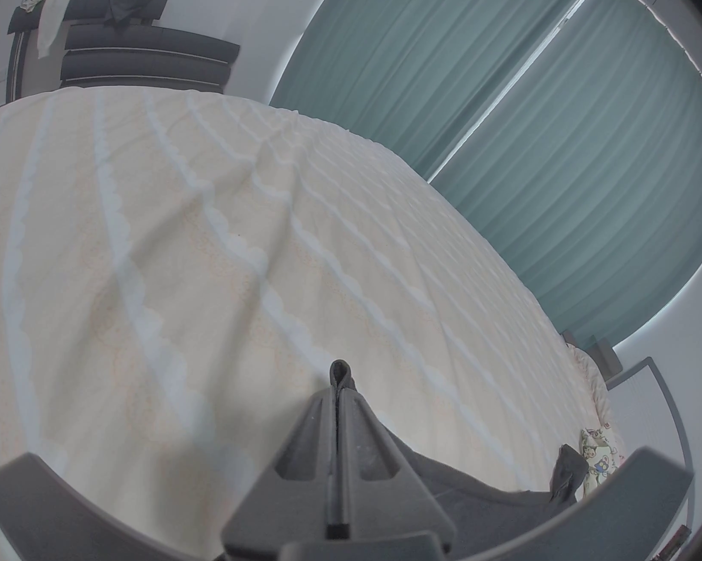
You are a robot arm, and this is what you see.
What's the z-distance of the point at (336, 108) from the camera? 1411 millimetres.
What's the z-distance of the point at (259, 235) from the camera? 165 millimetres.
What's the z-distance of the point at (339, 276) from the camera? 197 millimetres.
What's the z-distance of the point at (249, 272) from the camera? 138 millimetres.
What's the z-distance of the point at (505, 199) from the camera? 1134 millimetres.
What's the z-distance of the point at (365, 187) from the camera? 401 millimetres.
Please give distance of the point at (365, 187) from the point at (505, 199). 1196 millimetres.
I'm wondering how far the point at (339, 276) is from the point at (345, 103). 1746 millimetres.
